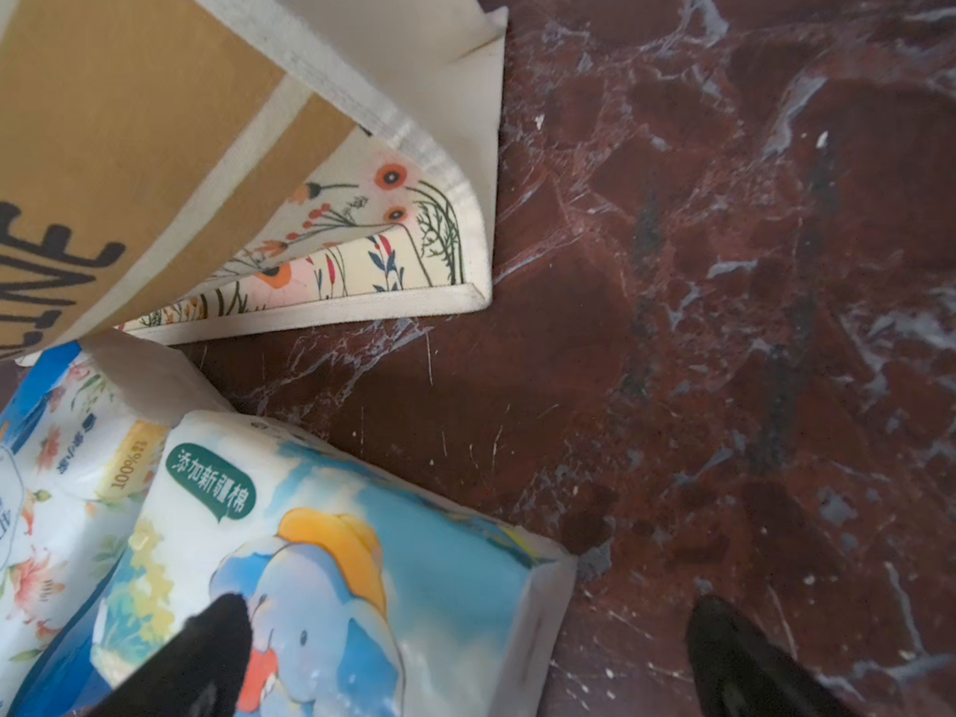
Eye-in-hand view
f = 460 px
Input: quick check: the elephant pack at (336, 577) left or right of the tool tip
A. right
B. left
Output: B
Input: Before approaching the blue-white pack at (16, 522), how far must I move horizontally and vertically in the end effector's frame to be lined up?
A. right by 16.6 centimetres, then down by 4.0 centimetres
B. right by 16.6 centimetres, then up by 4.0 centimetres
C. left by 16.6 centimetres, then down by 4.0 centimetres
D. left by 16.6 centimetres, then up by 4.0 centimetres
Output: C
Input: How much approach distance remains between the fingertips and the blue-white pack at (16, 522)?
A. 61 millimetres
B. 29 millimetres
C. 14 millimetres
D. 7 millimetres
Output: A
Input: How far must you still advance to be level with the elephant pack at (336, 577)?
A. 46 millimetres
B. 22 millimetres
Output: B
